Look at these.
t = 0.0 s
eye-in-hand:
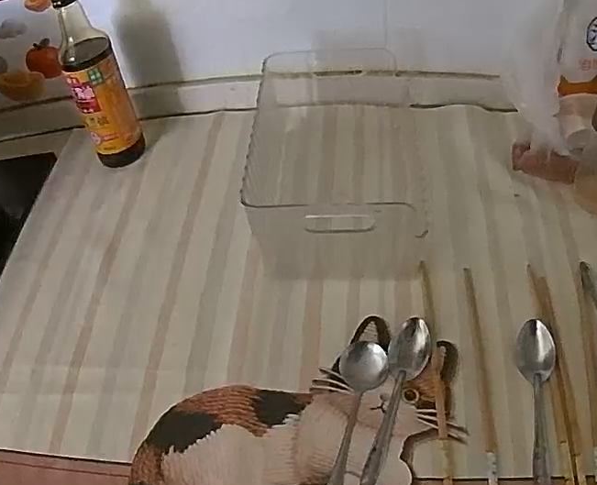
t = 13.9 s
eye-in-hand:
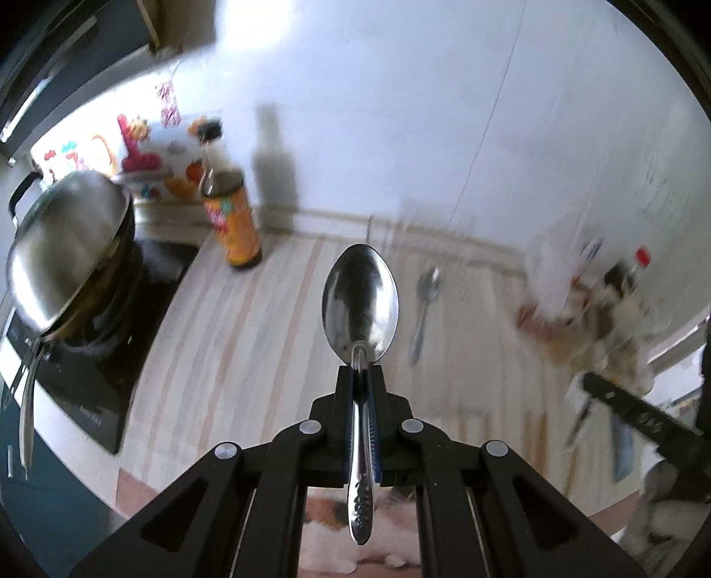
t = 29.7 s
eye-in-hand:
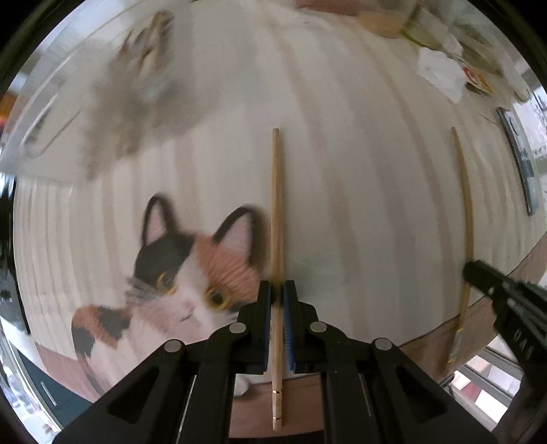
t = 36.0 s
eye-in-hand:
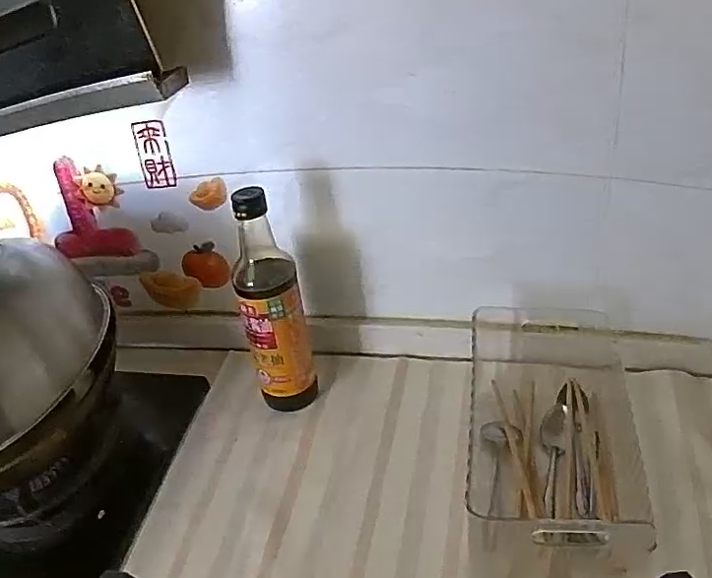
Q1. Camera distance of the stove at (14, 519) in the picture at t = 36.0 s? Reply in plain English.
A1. Roughly 49 centimeters from the viewpoint.

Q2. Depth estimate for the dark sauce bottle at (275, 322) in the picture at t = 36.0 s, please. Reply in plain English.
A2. Somewhere near 59 centimeters.

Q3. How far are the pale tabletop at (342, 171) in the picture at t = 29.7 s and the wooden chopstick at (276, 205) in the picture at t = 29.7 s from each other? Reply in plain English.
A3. About 6 centimeters apart.

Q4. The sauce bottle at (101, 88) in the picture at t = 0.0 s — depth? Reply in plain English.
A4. 56 centimeters from the camera.

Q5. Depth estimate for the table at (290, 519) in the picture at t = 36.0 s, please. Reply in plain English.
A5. Roughly 53 centimeters.

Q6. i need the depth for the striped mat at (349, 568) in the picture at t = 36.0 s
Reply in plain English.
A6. Somewhere near 48 centimeters.

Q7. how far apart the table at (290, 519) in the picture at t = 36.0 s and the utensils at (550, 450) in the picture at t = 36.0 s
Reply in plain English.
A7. About 27 centimeters, straight-line.

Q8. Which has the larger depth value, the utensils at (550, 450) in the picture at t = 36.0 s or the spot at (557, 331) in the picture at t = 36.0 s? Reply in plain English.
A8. Looks like the spot at (557, 331) in the picture at t = 36.0 s.

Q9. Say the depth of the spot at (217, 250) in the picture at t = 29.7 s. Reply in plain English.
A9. Approximately 14 centimeters.

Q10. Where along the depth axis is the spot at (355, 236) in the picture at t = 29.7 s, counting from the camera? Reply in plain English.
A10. 14 centimeters.

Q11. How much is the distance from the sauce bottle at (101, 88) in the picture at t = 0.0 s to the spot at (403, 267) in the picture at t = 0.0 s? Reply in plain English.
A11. That's roughly 37 centimeters.

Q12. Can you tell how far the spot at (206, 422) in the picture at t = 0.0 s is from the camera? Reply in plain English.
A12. It's about 43 centimeters away.

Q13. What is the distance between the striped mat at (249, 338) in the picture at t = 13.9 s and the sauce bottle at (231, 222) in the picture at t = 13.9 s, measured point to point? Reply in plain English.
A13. It comes to 17 centimeters.

